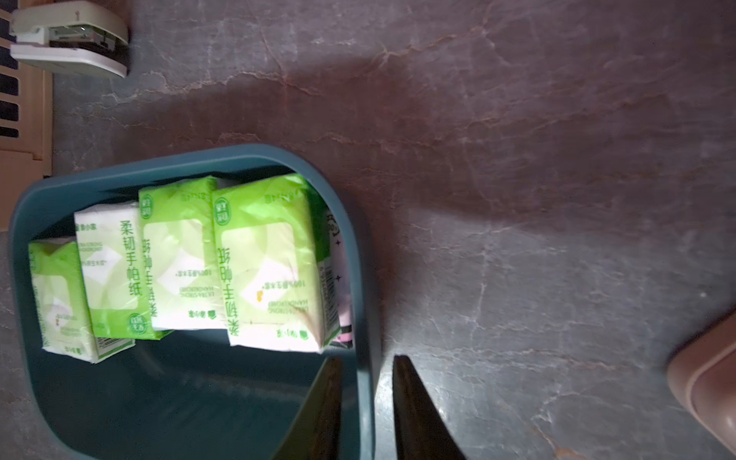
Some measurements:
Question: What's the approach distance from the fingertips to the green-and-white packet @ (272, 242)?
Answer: 3.7 centimeters

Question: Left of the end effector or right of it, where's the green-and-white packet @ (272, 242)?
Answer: left

